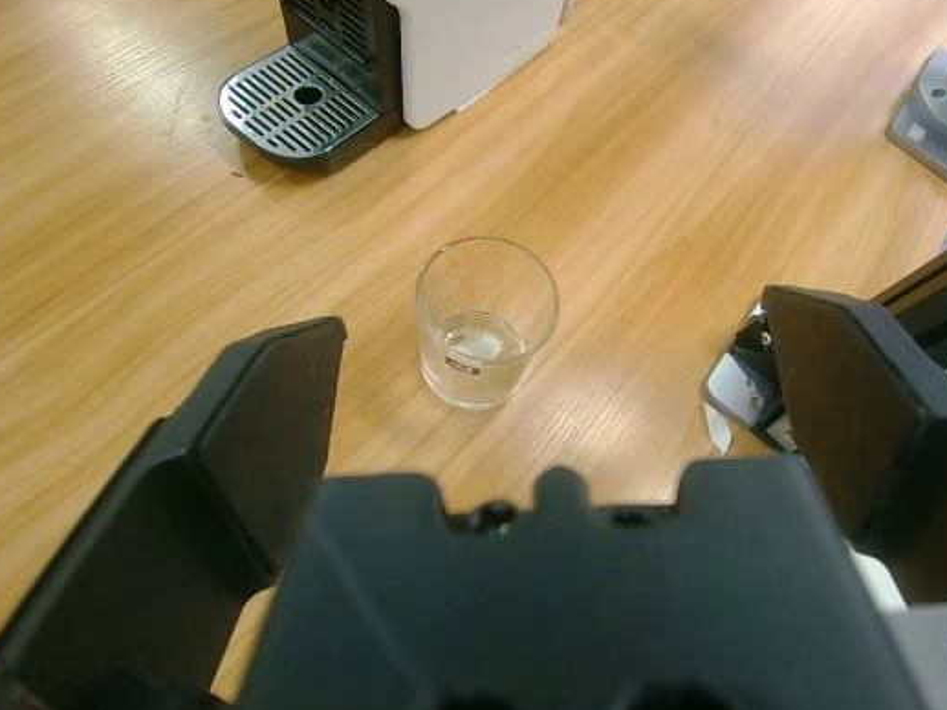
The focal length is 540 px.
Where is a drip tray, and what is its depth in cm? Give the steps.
Position in the image: (295, 112)
Edges: (244, 71), (336, 147)
Size in the image = sqrt((336 - 244)**2 + (147 - 71)**2) = 119 px
Physical size ~ 8.2 cm
Distance from the camera = focal length * physical size / size in the image = 540 * 8.2 / 119 = 37.2 cm
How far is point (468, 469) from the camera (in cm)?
31.7
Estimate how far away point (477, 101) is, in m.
0.428
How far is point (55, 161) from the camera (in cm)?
32.9
